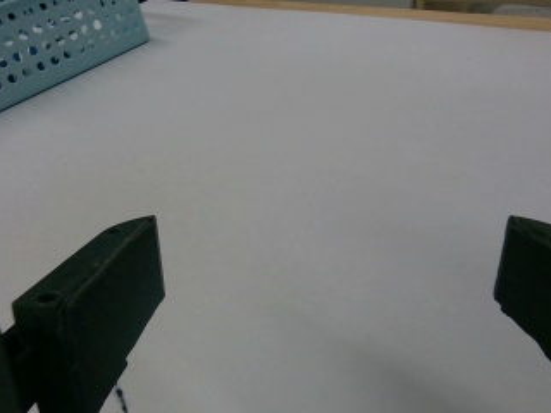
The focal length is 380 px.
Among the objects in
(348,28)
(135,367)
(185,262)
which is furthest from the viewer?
(348,28)

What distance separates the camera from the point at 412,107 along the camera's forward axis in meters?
0.255

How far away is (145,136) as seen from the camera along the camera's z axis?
29.1cm

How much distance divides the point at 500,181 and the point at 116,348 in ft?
0.627

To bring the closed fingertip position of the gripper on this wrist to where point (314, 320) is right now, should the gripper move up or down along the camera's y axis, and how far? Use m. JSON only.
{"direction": "down", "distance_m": 0.040}

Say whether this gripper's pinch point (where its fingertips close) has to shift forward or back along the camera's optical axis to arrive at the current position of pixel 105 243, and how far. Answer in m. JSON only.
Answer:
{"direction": "back", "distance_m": 0.033}

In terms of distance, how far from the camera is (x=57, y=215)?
9.28 inches

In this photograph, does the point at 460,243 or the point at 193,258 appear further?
the point at 193,258

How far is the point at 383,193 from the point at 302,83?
15.2 cm

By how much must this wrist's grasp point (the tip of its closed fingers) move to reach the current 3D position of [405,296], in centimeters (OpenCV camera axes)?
(3.9, 3.1, 3.9)

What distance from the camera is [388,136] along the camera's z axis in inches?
9.23

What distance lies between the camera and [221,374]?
142 mm

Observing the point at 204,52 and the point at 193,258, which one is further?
the point at 204,52

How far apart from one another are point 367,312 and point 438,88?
19.4 centimetres

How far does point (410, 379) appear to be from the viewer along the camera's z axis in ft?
0.418

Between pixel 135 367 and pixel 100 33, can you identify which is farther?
pixel 100 33

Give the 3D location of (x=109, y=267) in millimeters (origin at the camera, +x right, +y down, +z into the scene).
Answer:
(-31, 11, 72)

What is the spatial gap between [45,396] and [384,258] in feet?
0.446

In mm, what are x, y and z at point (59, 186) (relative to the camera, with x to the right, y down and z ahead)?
(-146, -13, 260)

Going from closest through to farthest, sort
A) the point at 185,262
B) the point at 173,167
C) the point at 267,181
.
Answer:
the point at 185,262 → the point at 267,181 → the point at 173,167

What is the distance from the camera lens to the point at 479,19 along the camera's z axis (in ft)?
1.311

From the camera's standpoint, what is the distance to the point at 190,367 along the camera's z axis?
147 millimetres

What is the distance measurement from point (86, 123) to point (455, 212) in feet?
0.979

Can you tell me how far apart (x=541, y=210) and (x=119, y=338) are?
18.4 cm

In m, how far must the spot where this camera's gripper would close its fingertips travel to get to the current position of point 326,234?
0.074

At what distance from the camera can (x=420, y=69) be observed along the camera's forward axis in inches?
11.56

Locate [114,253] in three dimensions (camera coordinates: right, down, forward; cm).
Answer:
(-3.1, 0.9, 7.4)
